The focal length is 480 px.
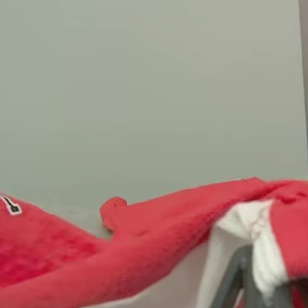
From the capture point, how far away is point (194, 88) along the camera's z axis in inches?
22.97

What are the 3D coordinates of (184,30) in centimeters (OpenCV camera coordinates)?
(3.7, -13.5, 55.6)

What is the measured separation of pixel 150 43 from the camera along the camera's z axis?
58.4 cm

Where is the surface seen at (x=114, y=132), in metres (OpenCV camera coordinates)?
(-0.049, -0.027, 0.673)

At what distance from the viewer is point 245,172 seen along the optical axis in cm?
60.0

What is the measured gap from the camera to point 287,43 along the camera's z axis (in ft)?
1.66

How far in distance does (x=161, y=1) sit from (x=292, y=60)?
6.20 inches

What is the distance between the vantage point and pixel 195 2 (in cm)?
53.6

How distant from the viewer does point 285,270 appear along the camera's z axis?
86mm

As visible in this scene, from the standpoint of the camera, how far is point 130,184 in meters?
0.70

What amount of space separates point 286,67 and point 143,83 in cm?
18.2

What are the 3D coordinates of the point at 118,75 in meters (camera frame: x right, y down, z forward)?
(-0.040, -0.095, 0.627)

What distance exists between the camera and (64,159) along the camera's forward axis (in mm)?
742

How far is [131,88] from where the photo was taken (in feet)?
2.06
